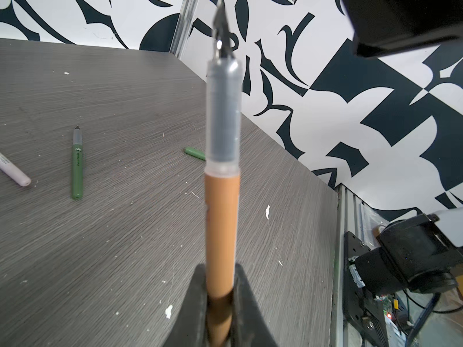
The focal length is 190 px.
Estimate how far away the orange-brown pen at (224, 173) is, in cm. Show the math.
Real size ≈ 1.1 cm
Endpoints: (205, 173), (239, 174)
Size in pixels = √((239 − 205)² + (174 − 173)²) = 34 px
Depth = focal length × real size ÷ size in pixels = 190 × 1.1 ÷ 34 = 6.1 cm
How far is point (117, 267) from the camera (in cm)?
20.8
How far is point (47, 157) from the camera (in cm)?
25.1
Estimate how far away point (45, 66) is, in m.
0.361
